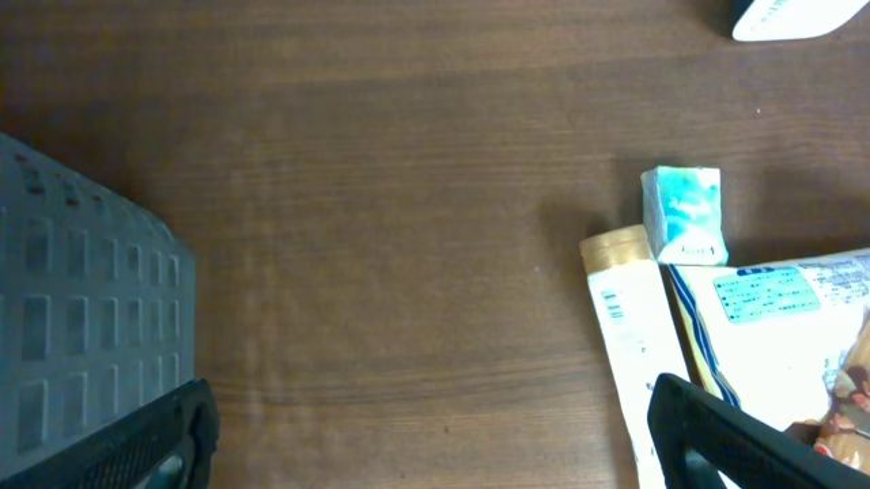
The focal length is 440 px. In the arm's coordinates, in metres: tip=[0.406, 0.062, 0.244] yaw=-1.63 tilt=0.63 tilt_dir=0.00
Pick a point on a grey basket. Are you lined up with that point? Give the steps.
Grey basket: pixel (95, 260)
Going straight down, the gripper lands at: (448, 343)
Offset right in the picture: about -0.183 m
Offset up in the picture: about 0.046 m
Picture right, in the arm's axes = (cos(yaw), sin(yaw)) = (cos(-1.63), sin(-1.63)) = (-0.059, -0.998)
Picture up, in the arm's axes = (-sin(yaw), cos(yaw)) = (0.998, -0.059)
Move = offset right * picture right + offset up * picture up = -0.183 * (-0.059, -0.998) + 0.046 * (0.998, -0.059) = (0.057, 0.180) m
Goal = tip + move = (0.406, 0.062) + (0.057, 0.180) = (0.463, 0.242) m
Length of the move = sqrt(0.057^2 + 0.180^2) = 0.189 m
Lined up (within 0.02 m)? 0.189 >= 0.02, so no
